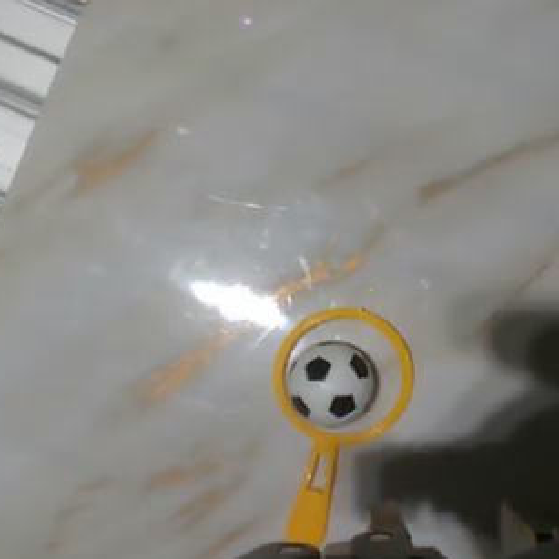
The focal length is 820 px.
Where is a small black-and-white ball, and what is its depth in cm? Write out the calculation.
Location: (330, 385)
Endpoints: (286, 385), (376, 385)
Apparent span = 376 - 286 = 90 px
Actual span ~ 3.6 cm
Distance = focal length * actual span / apparent span = 820 * 3.6 / 90 = 32.8 cm
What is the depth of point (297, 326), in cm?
35.6
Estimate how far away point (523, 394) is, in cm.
35.4
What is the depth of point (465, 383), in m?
0.355
